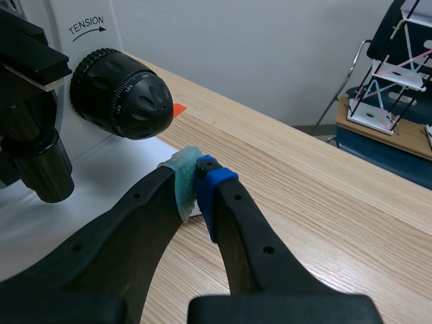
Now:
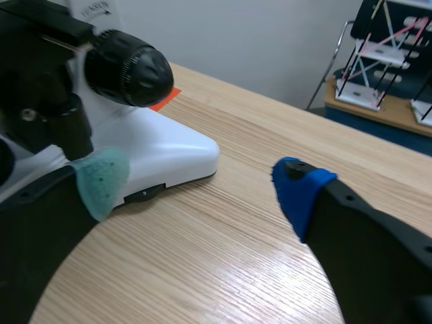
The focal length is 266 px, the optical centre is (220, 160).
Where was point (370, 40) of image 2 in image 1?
[387, 62]
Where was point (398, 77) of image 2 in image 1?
[414, 101]
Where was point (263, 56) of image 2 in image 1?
[275, 69]
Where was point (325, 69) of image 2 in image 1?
[337, 87]
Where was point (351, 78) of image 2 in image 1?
[365, 99]
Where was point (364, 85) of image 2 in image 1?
[378, 107]
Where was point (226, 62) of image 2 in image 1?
[237, 73]
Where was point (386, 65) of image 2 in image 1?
[402, 87]
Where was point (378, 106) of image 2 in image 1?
[391, 130]
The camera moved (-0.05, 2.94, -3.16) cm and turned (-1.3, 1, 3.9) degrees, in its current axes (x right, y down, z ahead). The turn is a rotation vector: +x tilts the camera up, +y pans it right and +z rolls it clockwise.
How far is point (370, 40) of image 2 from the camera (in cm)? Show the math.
In image 1: (387, 62)
Lens distortion: small
Without the rotation = (387, 62) rotated by (1.3, -1, -3.9) degrees = (375, 45)
Parallax in x = 375 - 370 = 5 px, too small to triangulate
Estimated depth ≈ 90.9 cm
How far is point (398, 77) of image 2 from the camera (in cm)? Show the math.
In image 1: (414, 101)
Lens distortion: too large to triangulate
Estimated depth ≈ 95.1 cm
